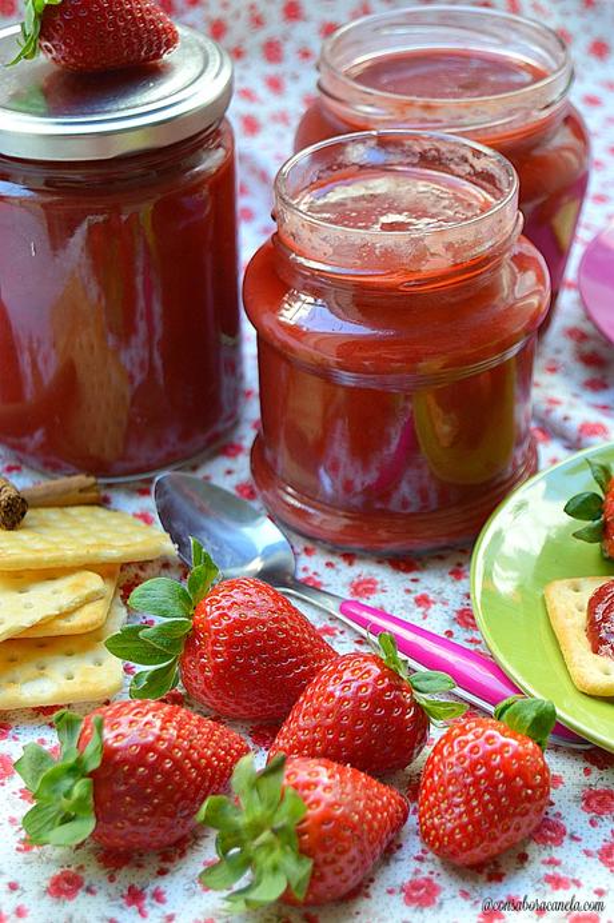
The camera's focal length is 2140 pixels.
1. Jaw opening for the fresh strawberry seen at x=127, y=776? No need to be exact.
About 31 millimeters
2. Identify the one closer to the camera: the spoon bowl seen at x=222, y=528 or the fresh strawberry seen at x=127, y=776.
The fresh strawberry
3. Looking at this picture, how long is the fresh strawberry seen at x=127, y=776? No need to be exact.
About 49 millimeters
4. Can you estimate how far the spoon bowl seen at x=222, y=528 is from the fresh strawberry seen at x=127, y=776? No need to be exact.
About 117 millimeters
